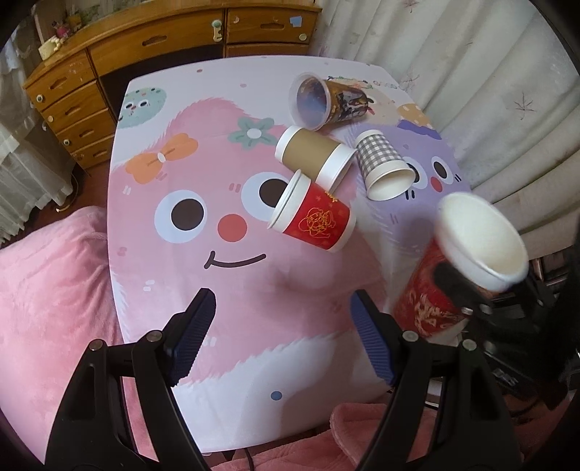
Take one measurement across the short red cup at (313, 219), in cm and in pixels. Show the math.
Physical size ≈ 5.7 cm
Edge pixels: (302, 240), (328, 193)
Size in pixels = √((328 − 302)² + (240 − 193)²) = 54 px
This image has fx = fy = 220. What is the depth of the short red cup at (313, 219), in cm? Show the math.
Depth = focal length × physical size ÷ size in pixels = 220 × 5.7 ÷ 54 = 23.2 cm
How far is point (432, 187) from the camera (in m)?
0.36
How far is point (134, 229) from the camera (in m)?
0.24
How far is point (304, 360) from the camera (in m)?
0.23
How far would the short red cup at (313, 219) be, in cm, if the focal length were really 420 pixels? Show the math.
Depth = focal length × physical size ÷ size in pixels = 420 × 5.7 ÷ 54 = 44.3 cm
